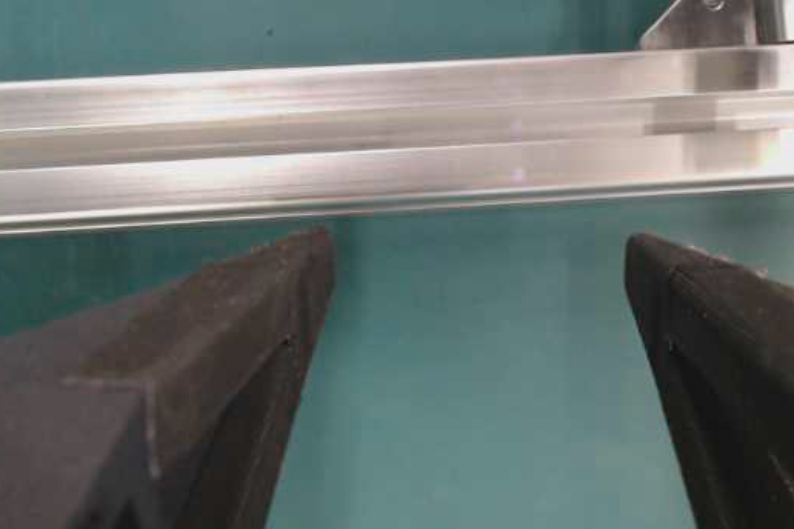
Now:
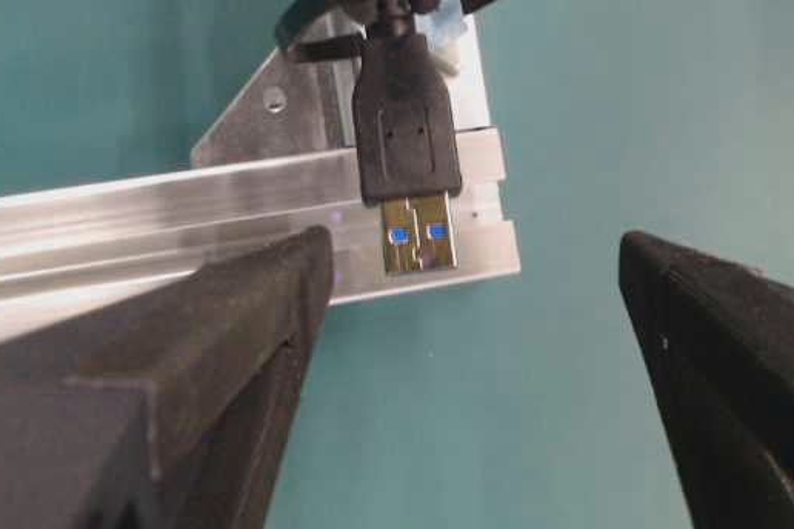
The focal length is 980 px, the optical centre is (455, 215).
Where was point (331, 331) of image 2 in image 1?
[723, 223]
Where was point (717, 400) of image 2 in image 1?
on the gripper
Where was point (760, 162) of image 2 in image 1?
out of view
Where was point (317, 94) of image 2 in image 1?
out of view
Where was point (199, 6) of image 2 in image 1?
out of view
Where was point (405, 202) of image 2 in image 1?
out of view
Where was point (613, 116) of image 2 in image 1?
out of view
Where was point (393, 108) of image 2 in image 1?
out of view
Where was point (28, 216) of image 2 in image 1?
[512, 76]
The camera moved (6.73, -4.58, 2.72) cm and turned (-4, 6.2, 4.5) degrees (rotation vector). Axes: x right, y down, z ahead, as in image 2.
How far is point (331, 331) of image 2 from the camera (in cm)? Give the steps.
Match in image 1: (723, 223)
Lens distortion: small
With the camera's turn undone = (723, 223) rotated by (4, -6.2, -4.5) degrees = (610, 139)
Disparity in x = 610 − 331 = 279 px
Pixels from centre = 610 − 455 = 155 px
Depth = (focal length × move right − pixels from centre × move ahead) / disparity = (980 × 6.73 − 155 × 2.72) / 279 = (6595.4 − 421.6) / 279 = 6173.8 / 279 = 22.1 cm
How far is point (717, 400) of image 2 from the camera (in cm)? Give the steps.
Match in image 1: it moves with the camera, so can't triangulate
Estimated depth ≈ 13.4 cm
